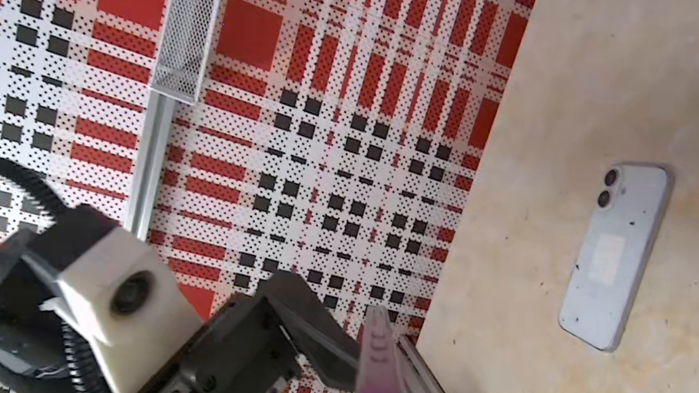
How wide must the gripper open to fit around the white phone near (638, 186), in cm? 5.9
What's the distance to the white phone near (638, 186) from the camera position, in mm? 428
